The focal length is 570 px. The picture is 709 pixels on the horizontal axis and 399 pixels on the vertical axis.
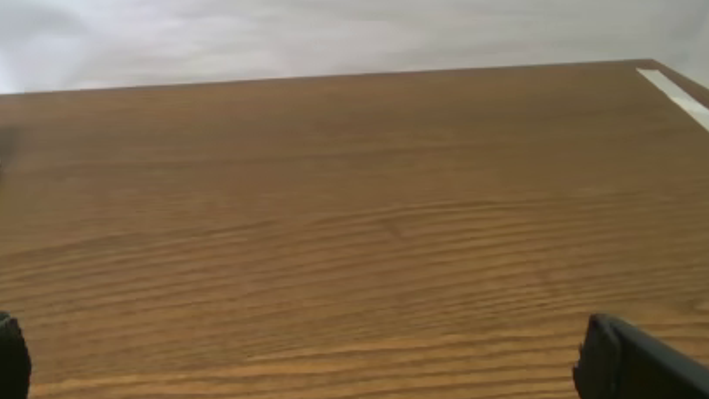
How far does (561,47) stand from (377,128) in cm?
29.9

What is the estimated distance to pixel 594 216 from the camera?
0.447 metres

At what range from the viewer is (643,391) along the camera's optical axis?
3.17 inches

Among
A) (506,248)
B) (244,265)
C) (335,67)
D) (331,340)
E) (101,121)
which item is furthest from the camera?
(335,67)

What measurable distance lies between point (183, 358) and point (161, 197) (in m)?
0.158

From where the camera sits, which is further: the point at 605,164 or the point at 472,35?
the point at 472,35

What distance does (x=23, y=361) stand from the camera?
90mm

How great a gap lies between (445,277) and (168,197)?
0.213 m

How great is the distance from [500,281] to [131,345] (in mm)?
229

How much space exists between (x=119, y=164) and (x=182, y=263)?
14.5cm

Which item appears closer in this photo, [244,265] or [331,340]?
[331,340]

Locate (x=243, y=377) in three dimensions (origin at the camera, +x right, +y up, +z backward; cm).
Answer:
(-5.9, -9.4, -30.0)

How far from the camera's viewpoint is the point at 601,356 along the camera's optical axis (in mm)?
92

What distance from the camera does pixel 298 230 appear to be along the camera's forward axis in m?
0.406

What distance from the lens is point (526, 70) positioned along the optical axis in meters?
0.685

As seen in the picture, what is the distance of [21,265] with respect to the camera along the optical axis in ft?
1.159

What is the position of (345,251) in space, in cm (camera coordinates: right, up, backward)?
(-0.7, -3.5, -39.0)

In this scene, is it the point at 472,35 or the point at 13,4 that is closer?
the point at 13,4

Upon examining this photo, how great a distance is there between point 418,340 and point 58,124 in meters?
0.393

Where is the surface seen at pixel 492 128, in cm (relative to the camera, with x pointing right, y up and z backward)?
(13.1, 6.9, -55.7)

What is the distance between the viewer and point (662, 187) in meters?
0.487

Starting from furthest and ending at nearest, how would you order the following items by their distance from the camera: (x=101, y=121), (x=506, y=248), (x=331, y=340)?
(x=101, y=121), (x=506, y=248), (x=331, y=340)

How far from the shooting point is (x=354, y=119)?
55.3cm
